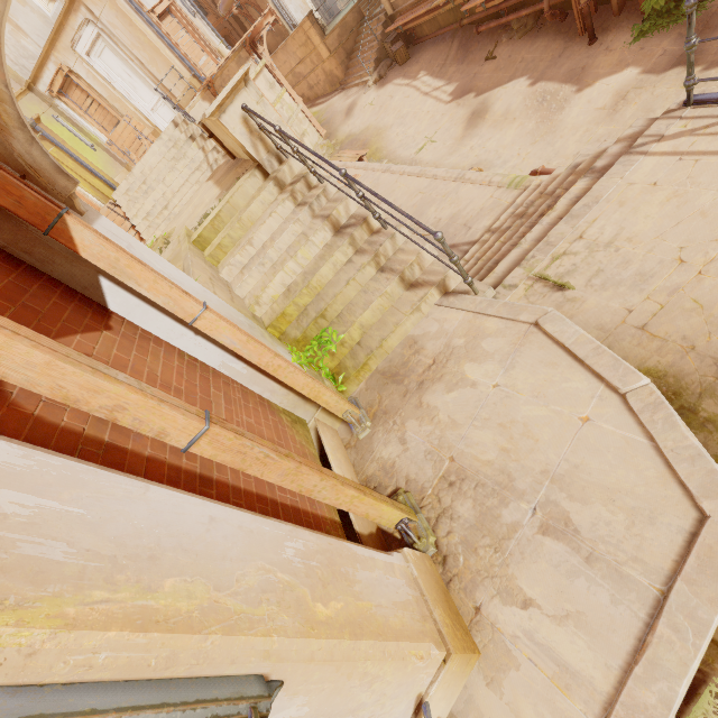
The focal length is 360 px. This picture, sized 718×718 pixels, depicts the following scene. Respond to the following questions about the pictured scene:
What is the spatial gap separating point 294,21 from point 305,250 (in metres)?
21.3

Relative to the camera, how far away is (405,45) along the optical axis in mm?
16328

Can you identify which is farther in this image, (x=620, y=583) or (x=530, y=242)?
(x=530, y=242)

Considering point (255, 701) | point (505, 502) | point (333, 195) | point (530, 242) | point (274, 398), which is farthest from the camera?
point (333, 195)

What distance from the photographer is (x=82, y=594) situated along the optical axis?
1067 mm

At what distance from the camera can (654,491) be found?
237 centimetres

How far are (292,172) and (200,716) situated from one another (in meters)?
6.67

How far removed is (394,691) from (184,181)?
567 inches

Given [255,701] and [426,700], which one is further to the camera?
[426,700]

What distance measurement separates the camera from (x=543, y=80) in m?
10.6

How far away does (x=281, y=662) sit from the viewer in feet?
4.71

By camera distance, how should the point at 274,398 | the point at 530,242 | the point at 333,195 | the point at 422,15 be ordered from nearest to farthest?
the point at 274,398 → the point at 530,242 → the point at 333,195 → the point at 422,15

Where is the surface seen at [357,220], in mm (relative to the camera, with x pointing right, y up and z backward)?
(-25, 2028, -5254)

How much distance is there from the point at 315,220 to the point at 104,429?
4.47 metres

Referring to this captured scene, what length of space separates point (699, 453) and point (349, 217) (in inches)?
190

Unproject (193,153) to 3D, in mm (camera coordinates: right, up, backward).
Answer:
(-5758, 7163, -12492)

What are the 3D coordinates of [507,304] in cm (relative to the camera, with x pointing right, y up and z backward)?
(160, 59, -387)

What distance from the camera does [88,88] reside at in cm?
1547

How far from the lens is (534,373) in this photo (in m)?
3.31

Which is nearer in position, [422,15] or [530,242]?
[530,242]

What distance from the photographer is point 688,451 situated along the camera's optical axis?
2346 mm

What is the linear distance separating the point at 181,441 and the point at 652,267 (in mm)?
4100

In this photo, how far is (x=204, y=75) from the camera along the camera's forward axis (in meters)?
15.7
